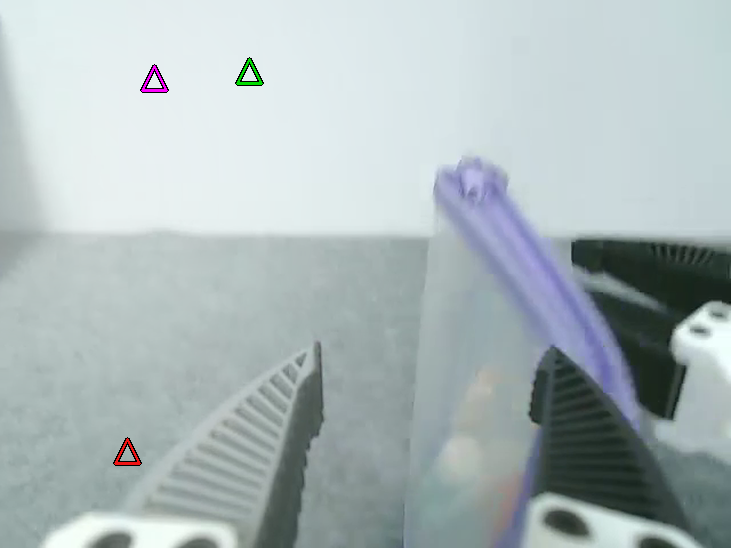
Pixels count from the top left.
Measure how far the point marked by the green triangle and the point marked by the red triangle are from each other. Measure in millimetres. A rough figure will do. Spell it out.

Three hundred thirty-two millimetres

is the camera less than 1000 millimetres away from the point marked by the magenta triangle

Yes

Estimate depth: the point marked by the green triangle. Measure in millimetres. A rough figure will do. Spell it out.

Four hundred sixty-nine millimetres

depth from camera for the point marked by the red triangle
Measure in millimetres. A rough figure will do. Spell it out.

Three hundred twenty-nine millimetres

